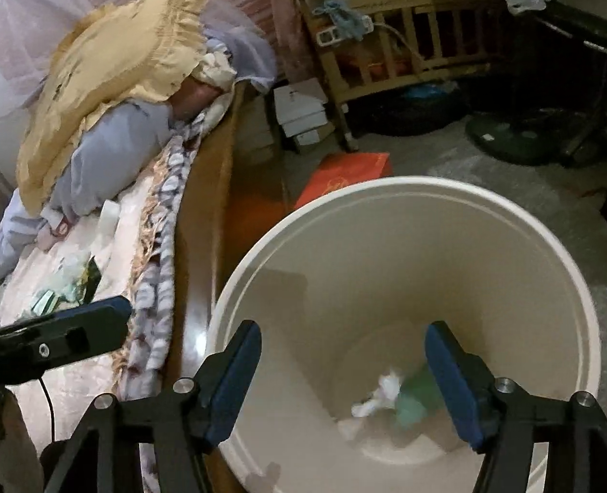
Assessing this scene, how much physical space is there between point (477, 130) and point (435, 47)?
1.068ft

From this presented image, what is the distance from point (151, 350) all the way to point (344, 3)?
92.3cm

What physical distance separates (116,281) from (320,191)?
1.972 feet

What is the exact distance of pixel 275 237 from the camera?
23.8 cm

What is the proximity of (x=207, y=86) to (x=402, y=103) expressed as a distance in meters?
0.713

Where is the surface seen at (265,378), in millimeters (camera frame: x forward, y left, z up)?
(224, 33, -107)

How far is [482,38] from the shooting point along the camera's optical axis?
2.290ft

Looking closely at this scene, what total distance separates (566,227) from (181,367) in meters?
0.879

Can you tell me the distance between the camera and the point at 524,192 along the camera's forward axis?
677mm

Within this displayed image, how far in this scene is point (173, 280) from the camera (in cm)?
27.3

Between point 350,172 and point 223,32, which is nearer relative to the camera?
point 223,32

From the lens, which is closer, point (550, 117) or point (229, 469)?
point (229, 469)

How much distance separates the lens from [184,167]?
40.3 cm

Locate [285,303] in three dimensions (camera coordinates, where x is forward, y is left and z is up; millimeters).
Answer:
(252, 16, -49)

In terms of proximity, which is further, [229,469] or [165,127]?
[165,127]

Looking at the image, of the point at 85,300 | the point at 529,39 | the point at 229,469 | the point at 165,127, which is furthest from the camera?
the point at 529,39

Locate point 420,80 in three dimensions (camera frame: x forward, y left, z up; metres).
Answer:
(0.848, -0.385, 0.575)

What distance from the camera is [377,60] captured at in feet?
2.671

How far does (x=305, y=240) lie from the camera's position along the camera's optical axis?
249 millimetres

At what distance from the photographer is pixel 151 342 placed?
0.708 feet

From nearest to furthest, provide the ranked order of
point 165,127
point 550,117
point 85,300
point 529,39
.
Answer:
point 85,300
point 165,127
point 529,39
point 550,117

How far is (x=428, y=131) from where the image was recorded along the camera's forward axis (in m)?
0.968

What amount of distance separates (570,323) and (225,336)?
241 millimetres
